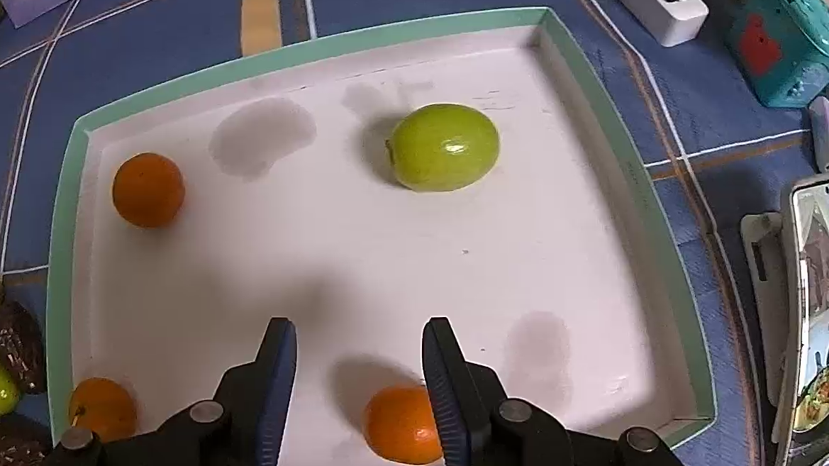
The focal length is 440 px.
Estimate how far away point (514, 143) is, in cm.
21.0
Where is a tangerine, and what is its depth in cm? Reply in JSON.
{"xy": [402, 433], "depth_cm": 13.7}
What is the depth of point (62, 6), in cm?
33.6
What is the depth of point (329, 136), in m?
0.22
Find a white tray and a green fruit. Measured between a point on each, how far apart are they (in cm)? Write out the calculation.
White tray: pixel (552, 267), depth: about 18.4 cm
Green fruit: pixel (446, 145), depth: about 17.7 cm
Difference across the image: about 7.4 cm
Depth difference = 18.4 - 17.7 = 0.7 cm
Straight-line distance = sqrt(difference across the image^2 + depth difference^2) = sqrt(7.4^2 + 0.7^2) = 7.4 cm
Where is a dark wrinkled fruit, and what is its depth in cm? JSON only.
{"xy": [12, 328], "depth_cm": 17.9}
